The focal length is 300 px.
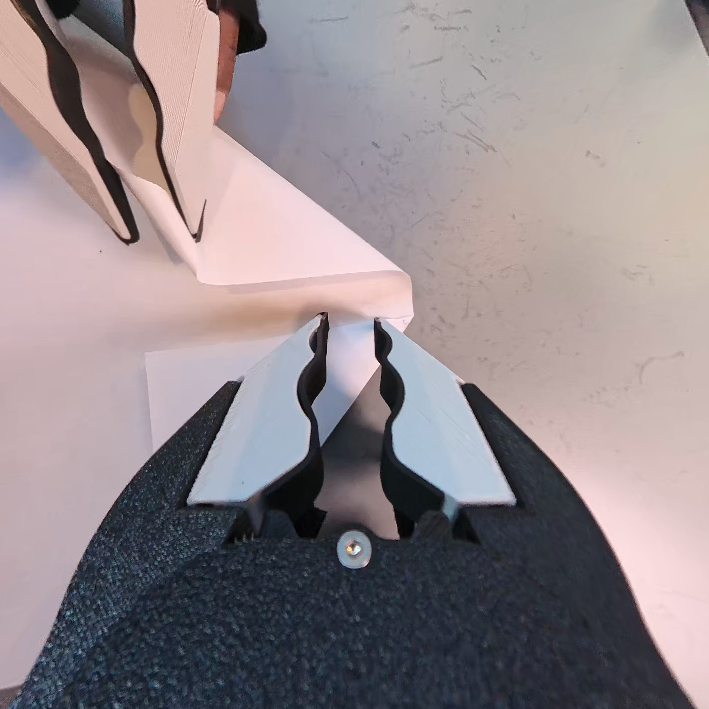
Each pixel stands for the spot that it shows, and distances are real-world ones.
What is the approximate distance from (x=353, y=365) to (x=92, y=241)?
5.34 inches

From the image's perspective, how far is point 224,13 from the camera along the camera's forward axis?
0.356 feet

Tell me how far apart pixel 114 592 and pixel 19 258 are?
0.525ft

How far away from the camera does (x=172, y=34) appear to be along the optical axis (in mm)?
87

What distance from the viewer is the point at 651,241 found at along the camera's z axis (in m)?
0.208

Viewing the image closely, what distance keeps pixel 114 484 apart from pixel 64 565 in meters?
0.031

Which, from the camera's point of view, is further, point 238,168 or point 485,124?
point 485,124

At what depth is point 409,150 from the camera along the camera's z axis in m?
0.186

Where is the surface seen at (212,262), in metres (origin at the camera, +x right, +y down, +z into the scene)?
(-0.069, -0.045, 0.147)

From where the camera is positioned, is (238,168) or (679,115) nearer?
(238,168)

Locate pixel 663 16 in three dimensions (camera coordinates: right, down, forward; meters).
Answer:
(0.266, -0.291, 0.263)

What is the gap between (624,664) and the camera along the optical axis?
4.3cm

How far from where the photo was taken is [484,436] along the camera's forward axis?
0.255 feet

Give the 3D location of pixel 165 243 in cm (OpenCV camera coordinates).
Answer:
(-9.2, -5.4, 14.8)

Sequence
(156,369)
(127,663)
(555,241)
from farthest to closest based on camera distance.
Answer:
(555,241) → (156,369) → (127,663)

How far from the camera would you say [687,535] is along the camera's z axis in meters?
0.169

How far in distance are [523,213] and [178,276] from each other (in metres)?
0.204

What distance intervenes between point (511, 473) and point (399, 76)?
0.795 ft

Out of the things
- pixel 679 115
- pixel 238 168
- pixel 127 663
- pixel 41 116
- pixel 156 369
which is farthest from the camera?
pixel 679 115

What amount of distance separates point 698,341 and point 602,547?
0.231 meters

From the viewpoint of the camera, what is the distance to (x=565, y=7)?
9.46 inches

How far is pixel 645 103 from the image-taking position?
0.236 metres

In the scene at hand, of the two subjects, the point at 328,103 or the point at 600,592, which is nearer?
the point at 600,592
